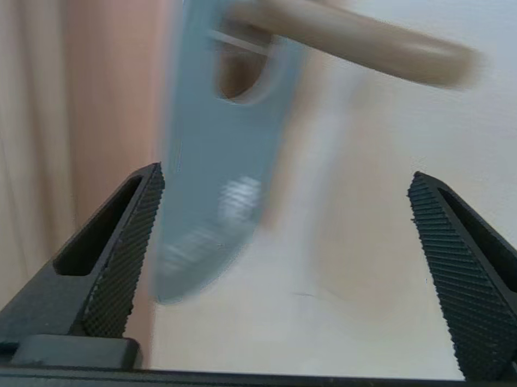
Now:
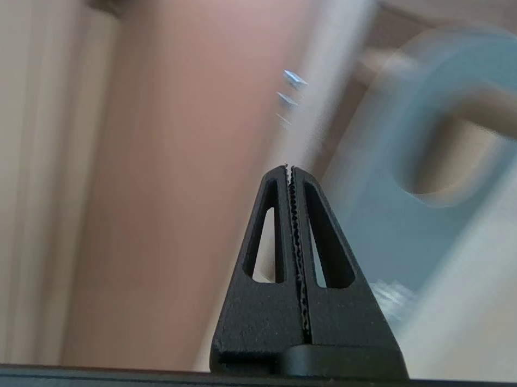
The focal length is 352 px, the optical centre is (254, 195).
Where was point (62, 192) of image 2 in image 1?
[40, 135]
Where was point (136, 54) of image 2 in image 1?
out of view
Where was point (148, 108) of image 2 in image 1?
[93, 43]
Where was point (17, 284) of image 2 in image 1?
[20, 220]
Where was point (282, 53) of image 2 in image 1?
out of view
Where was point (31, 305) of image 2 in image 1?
[38, 236]
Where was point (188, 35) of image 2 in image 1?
out of view
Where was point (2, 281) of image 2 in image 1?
[5, 217]
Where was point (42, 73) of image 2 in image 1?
out of view
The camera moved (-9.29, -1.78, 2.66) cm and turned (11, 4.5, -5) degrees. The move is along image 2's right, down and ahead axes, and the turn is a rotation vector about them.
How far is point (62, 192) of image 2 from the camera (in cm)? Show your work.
Match in image 1: (40, 135)
Lens distortion: small
Corrected for the turn = (40, 135) rotated by (-11, -4.5, 5) degrees = (8, 182)
Shift in x = 8 - 62 = -54 px
Pixels from centre = 8 - 254 = -246 px
Depth = (focal length * move right - pixels from centre * move ahead) / shift = (352 * (-9.29) - (-246) * 2.66) / (-54) = (-3270.08 - (-654.36)) / (-54) = -2615.72 / (-54) = 48.4 cm
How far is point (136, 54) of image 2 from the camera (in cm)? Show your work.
Match in image 1: out of view, so can't triangulate
Depth by eye ≈ 41.4 cm
